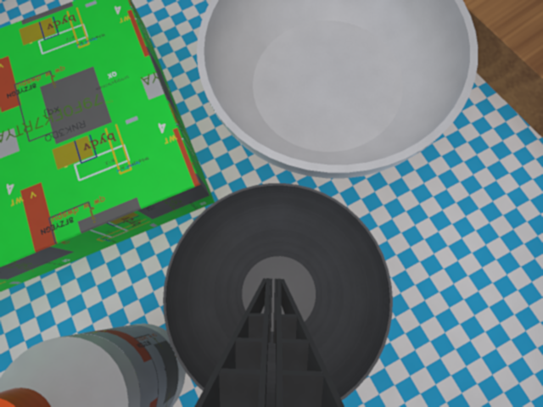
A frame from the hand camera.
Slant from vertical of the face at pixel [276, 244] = 50 degrees
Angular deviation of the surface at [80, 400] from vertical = 35 degrees
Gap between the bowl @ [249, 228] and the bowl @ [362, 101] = 0.9 centimeters
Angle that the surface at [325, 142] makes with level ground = 0 degrees
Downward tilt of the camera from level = 75 degrees
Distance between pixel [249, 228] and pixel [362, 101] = 12.4 centimeters
